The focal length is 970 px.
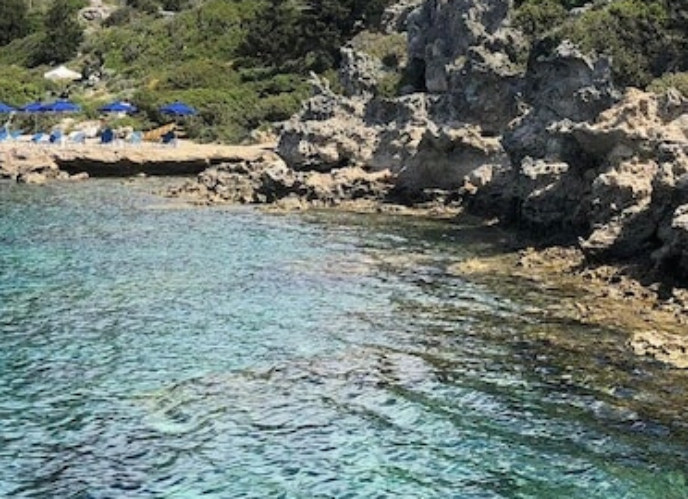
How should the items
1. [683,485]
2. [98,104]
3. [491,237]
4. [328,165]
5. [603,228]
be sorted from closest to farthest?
1. [683,485]
2. [603,228]
3. [491,237]
4. [328,165]
5. [98,104]

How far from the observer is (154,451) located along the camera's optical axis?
1157 centimetres

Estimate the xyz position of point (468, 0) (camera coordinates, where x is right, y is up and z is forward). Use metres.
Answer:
(4.83, 9.69, 36.69)

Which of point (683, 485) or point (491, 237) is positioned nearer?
point (683, 485)

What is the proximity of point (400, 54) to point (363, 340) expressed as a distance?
32.3 meters

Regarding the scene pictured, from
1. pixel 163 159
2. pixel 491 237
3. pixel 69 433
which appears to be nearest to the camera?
pixel 69 433

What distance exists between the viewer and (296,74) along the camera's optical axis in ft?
197

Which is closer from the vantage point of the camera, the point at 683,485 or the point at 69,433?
the point at 683,485

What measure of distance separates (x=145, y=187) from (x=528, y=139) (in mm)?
18090

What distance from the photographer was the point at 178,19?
237 ft

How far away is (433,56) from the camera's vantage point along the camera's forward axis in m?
37.4

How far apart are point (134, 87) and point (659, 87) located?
142 ft

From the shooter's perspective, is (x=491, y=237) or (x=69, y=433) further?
(x=491, y=237)

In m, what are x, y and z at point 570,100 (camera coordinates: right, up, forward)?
(6.78, 4.44, 28.17)

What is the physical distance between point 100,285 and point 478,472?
40.8 feet

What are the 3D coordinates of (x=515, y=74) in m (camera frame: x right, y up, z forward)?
(6.02, 6.15, 33.29)

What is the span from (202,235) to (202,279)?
248 inches

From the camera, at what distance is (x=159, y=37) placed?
2739 inches

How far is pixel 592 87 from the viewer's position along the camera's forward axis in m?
27.7

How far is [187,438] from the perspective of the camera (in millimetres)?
11976

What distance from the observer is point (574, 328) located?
16.2 m

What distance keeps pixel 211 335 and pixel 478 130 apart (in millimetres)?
19000

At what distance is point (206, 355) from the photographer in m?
15.6
